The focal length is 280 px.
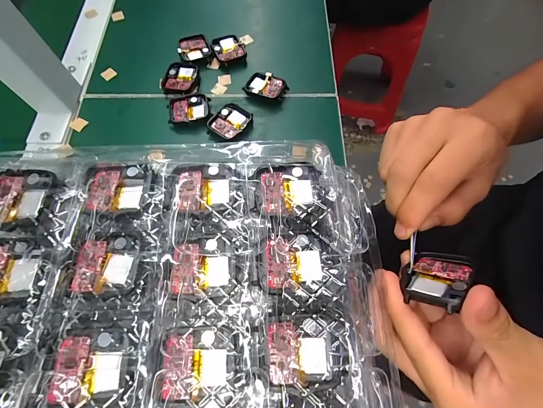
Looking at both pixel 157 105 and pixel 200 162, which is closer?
pixel 200 162

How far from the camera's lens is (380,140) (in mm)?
1212

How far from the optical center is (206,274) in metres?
0.167

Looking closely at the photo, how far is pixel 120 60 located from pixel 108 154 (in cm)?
22.9

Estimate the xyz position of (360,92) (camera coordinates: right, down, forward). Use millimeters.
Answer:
(408, -510, 1266)

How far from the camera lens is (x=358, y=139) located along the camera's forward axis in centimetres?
121.1

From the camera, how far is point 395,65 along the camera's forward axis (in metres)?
0.982

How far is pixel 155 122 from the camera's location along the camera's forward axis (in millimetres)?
307

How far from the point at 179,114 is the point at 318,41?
21.0 cm

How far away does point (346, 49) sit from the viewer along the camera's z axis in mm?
925

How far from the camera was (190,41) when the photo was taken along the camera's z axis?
34.6 cm

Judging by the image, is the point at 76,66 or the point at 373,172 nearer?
the point at 76,66

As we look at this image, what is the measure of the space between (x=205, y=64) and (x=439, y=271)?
330 mm

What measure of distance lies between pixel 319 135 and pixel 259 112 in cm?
7.5

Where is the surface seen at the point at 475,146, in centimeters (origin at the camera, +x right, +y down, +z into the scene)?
(13.1, -3.7, 17.7)

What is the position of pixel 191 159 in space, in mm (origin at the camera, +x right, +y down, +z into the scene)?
(-55, -31, 191)

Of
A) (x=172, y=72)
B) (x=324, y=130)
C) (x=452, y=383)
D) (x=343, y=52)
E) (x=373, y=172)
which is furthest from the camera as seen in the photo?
(x=373, y=172)

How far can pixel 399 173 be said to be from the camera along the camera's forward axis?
19.1cm

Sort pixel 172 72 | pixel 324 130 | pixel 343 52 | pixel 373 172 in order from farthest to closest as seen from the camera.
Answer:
pixel 373 172 → pixel 343 52 → pixel 172 72 → pixel 324 130

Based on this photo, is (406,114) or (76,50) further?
(406,114)

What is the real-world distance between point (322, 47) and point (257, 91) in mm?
120

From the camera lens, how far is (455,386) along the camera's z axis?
15.7 centimetres

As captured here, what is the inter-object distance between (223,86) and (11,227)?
0.245m
